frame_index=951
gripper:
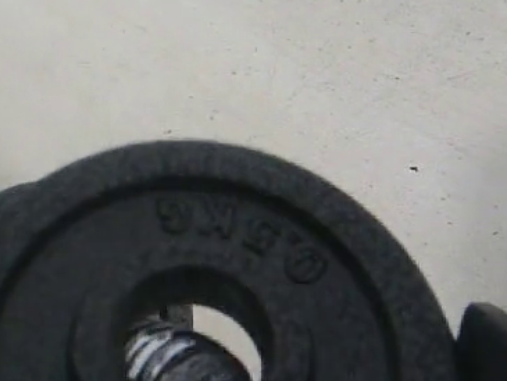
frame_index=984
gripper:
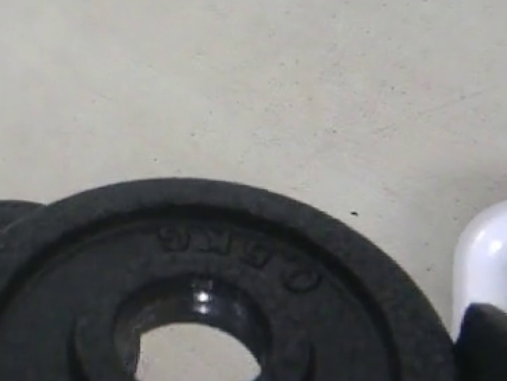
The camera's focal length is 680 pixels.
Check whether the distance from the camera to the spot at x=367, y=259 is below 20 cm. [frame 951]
Yep.
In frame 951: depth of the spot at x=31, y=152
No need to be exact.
Around 42 cm.
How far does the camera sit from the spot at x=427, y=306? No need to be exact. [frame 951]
Around 11 cm.
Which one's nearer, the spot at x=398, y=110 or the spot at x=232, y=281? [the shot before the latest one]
The spot at x=232, y=281.
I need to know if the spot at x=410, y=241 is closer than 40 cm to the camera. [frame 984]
Yep.
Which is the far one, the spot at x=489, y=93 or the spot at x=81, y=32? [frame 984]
The spot at x=81, y=32.
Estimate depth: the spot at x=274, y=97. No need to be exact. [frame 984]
Around 39 cm.
